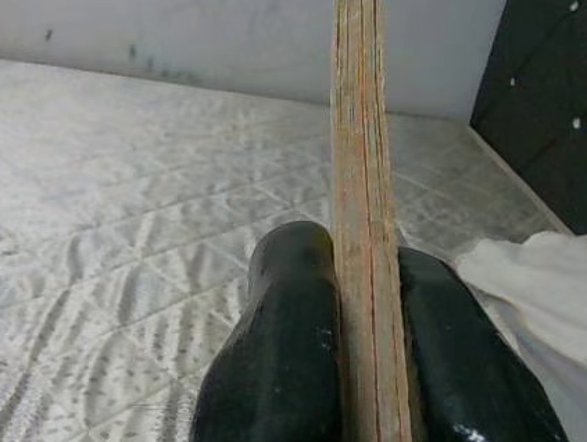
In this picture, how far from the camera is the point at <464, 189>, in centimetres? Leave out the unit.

107.6

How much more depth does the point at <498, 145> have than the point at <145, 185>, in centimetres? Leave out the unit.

36.6

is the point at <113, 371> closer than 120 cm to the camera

yep

